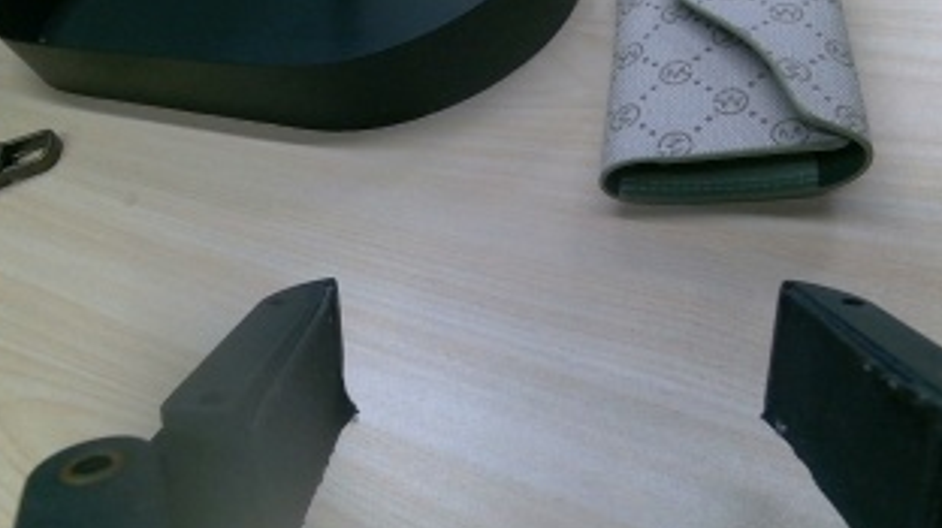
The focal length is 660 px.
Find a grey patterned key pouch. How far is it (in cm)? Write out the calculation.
Location: (735, 119)
Edge pixels: (617, 60), (852, 60)
Apparent size = 852 - 617 = 235 px
Actual size ≈ 6.0 cm
Depth = focal length · actual size / apparent size = 660 · 6.0 / 235 = 16.9 cm
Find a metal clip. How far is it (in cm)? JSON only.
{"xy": [19, 158], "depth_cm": 27.4}
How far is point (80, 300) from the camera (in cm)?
21.8
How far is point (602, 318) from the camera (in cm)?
16.5
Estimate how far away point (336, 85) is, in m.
0.214
